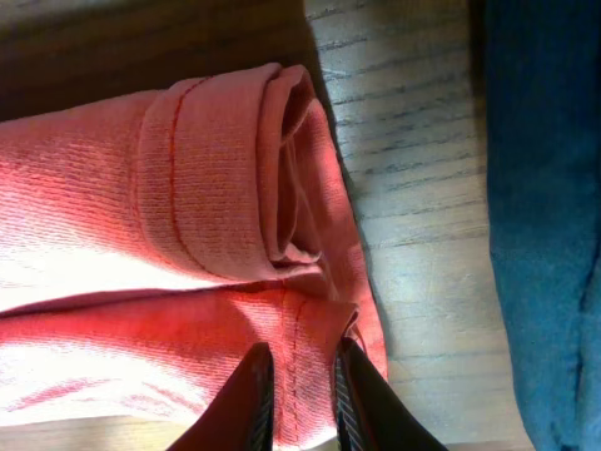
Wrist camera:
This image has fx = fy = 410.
What move do the gripper fingers need, in their own frame, to reach the coral-red cloth at (132, 236)?
0.026 m left, 0.043 m up and 0.016 m back
What move do the gripper fingers need, in their own frame, to reach the navy cloth at (596, 63)?
0.038 m right, 0.068 m up and 0.016 m back
